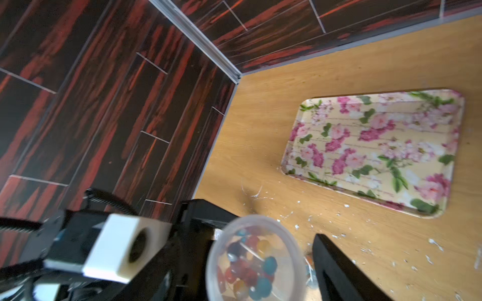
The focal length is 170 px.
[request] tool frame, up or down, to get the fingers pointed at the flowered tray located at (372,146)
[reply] down
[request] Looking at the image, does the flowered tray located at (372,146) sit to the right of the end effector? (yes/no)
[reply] yes
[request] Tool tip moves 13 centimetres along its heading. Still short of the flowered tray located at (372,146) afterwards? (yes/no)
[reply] yes
